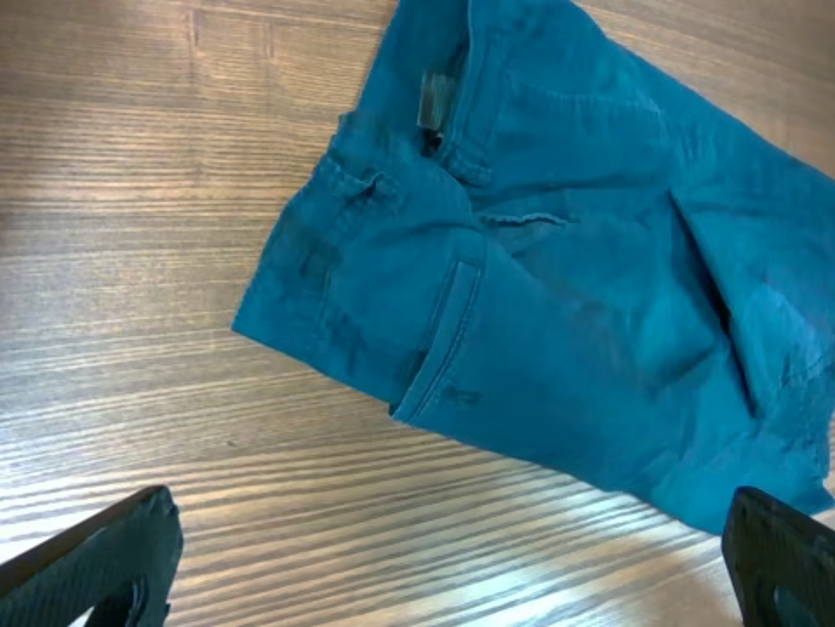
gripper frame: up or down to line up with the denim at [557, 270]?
Down
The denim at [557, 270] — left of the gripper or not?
No
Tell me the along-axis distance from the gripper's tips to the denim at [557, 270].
Approx. 26.0 cm
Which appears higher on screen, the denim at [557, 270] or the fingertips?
The denim at [557, 270]
